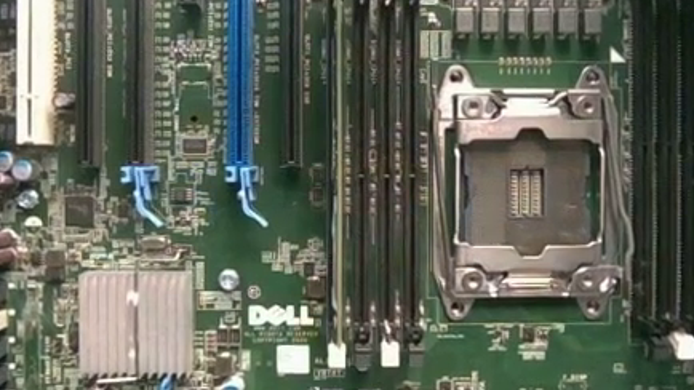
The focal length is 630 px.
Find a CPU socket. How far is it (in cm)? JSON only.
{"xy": [520, 186], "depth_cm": 25.9}
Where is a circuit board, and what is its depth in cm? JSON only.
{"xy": [552, 379], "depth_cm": 26.1}
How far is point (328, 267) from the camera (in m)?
0.258
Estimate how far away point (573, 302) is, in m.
0.261
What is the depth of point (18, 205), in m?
0.259
